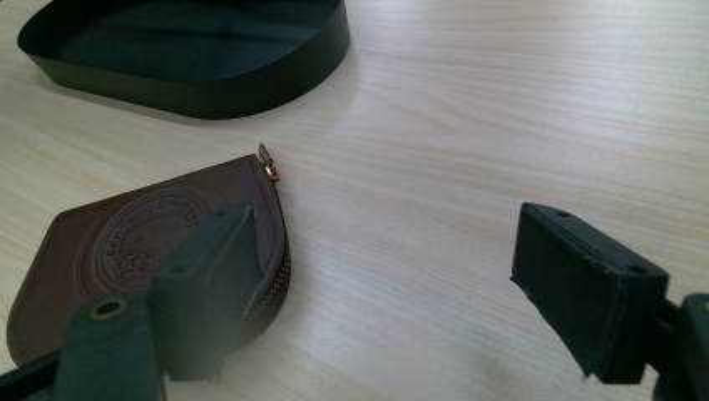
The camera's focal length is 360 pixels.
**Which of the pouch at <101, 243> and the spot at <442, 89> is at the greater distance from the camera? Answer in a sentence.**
Depth comparison of the pouch at <101, 243> and the spot at <442, 89>: the farther is the spot at <442, 89>.

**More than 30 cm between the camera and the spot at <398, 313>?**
nope

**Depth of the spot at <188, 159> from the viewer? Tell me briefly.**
The spot at <188, 159> is at a depth of 21.7 cm.

